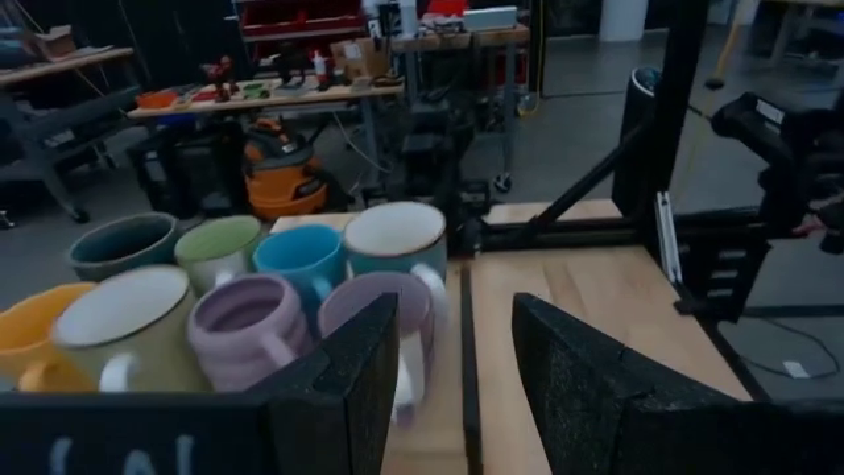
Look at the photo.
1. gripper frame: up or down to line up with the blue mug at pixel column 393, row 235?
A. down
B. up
A
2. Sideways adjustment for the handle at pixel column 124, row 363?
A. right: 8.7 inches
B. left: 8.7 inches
B
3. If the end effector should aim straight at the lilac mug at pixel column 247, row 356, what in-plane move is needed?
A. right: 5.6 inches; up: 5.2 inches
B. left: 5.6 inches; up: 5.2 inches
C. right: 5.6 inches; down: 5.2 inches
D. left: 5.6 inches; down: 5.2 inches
D
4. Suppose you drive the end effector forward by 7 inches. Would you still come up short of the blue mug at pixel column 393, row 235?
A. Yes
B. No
A
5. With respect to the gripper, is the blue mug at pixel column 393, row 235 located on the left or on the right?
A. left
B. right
A
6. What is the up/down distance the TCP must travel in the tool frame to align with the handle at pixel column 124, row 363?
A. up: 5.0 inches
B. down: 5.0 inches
B
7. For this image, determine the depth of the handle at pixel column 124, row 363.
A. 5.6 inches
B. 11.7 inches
B
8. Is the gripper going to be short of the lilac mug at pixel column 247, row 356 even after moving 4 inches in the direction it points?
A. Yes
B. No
A
